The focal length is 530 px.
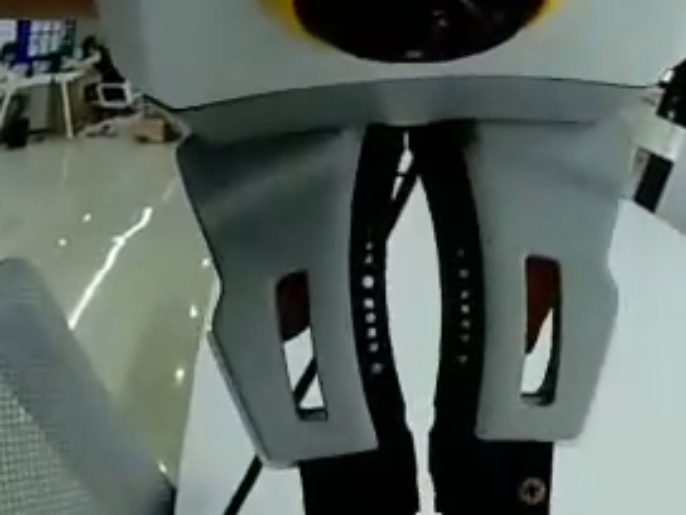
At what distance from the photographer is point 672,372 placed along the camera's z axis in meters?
0.529

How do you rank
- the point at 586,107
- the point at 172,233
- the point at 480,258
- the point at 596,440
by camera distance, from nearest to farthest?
1. the point at 586,107
2. the point at 480,258
3. the point at 596,440
4. the point at 172,233

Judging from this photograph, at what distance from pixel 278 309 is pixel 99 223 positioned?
3284 mm

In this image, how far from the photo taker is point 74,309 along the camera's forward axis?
83.85 inches

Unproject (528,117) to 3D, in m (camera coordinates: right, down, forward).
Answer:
(0.030, -0.026, 0.088)

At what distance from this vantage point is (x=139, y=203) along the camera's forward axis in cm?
339.9

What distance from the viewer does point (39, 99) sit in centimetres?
452.5

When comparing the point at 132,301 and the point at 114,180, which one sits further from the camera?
the point at 114,180

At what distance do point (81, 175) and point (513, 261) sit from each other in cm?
441.4

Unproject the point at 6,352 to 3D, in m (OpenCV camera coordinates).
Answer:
(-0.166, 0.030, 0.223)

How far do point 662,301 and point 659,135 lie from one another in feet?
11.532

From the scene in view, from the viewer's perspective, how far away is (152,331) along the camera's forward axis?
2029 mm

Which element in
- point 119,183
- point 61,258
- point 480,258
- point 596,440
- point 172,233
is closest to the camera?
point 480,258

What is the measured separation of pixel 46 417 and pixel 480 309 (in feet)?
0.782

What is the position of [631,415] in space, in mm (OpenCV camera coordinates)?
(268, 135, 428)

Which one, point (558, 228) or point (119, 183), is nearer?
point (558, 228)

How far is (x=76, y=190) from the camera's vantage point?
11.843 ft

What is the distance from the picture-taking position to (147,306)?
2194mm

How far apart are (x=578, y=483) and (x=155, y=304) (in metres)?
2.129

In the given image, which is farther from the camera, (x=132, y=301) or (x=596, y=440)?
(x=132, y=301)

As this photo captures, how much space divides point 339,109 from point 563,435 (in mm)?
74

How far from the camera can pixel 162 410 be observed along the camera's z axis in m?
1.619

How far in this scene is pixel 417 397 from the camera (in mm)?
400
